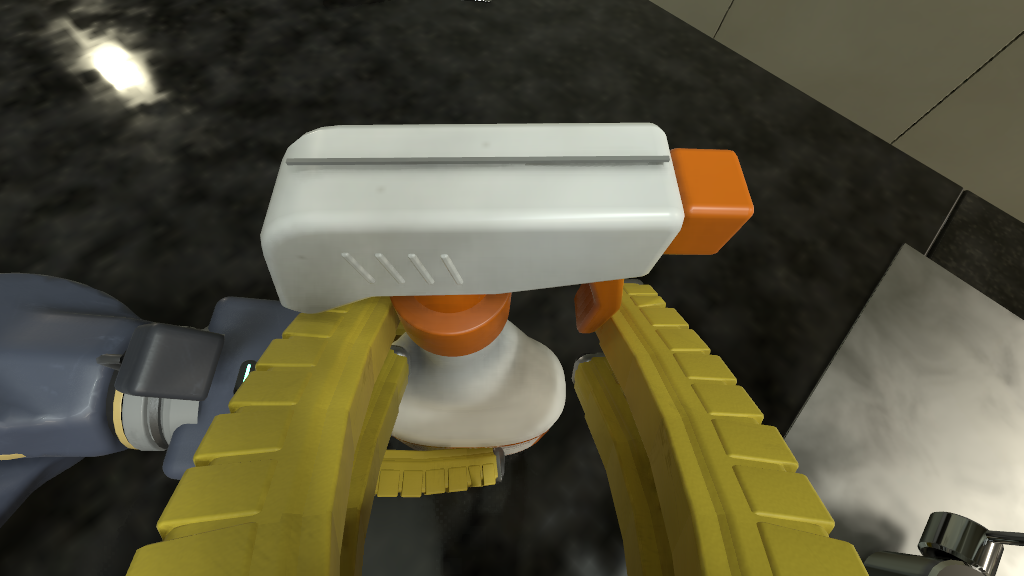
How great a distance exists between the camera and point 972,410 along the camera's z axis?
1.129 ft

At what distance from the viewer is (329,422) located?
78 millimetres

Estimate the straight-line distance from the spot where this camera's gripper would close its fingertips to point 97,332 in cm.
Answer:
20.0

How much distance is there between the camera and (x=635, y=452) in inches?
4.58

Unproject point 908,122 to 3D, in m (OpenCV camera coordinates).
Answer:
(1.027, -0.429, 1.096)

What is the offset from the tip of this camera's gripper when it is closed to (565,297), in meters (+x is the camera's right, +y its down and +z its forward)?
(0.051, -0.009, 0.219)

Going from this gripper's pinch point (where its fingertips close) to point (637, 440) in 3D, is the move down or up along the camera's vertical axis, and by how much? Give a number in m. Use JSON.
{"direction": "down", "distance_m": 0.026}

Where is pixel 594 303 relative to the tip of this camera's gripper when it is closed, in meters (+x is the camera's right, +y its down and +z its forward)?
(0.028, -0.013, -0.030)

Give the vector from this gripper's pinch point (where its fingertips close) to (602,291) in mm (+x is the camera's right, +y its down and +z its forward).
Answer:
(28, -16, -40)

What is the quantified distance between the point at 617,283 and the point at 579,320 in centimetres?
3.1

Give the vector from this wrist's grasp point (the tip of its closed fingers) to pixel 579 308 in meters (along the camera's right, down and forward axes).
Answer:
(0.026, -0.010, -0.015)

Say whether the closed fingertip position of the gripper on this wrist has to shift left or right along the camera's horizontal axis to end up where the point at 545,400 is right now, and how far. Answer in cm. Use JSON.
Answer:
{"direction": "right", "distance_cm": 2.1}

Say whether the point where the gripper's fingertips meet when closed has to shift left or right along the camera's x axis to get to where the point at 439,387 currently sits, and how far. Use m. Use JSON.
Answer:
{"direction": "left", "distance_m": 0.021}

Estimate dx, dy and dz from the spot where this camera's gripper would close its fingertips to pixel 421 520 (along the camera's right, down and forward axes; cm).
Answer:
(-5.5, 13.9, 13.8)

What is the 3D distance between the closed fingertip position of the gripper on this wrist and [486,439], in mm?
85

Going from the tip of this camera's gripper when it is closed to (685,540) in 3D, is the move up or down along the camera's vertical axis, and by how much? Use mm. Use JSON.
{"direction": "down", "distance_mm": 24}

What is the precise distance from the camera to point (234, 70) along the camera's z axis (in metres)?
0.453

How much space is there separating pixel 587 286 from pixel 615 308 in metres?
0.012

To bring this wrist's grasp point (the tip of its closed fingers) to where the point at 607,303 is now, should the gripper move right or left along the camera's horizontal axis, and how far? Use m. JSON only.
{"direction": "right", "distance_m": 0.031}
